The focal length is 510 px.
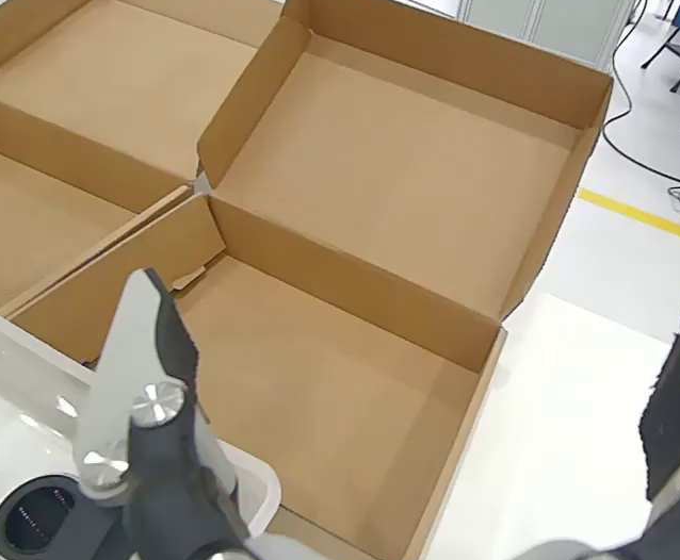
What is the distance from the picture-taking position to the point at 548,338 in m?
0.51

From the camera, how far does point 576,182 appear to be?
0.38 meters

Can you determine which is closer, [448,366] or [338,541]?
[338,541]

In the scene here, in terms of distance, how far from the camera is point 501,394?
1.509 feet

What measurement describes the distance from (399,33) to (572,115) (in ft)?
0.62

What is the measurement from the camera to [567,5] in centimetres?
260.1

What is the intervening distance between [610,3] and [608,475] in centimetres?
293.2

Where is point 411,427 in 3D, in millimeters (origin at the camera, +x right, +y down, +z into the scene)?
(58, 123, 429)

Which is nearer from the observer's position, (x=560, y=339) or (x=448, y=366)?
(x=448, y=366)

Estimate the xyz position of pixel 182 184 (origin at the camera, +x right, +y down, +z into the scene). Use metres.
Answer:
(-0.157, -0.095, 0.539)

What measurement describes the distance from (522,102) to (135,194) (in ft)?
1.34

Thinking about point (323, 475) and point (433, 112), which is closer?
point (323, 475)

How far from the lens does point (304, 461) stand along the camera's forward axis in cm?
40.5

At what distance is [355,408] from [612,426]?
9.31 inches

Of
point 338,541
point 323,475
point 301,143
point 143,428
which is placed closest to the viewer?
point 143,428

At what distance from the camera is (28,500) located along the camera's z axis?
1.066 ft

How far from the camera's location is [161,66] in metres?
0.62

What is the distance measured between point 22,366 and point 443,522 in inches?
12.30

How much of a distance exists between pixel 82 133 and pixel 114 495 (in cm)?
57.0

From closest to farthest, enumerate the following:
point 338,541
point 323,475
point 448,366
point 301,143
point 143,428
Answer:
point 143,428
point 338,541
point 323,475
point 448,366
point 301,143

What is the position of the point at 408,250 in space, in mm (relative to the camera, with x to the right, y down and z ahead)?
(59, -26, 460)

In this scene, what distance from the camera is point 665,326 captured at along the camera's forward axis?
1.40m

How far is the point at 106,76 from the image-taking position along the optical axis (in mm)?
616
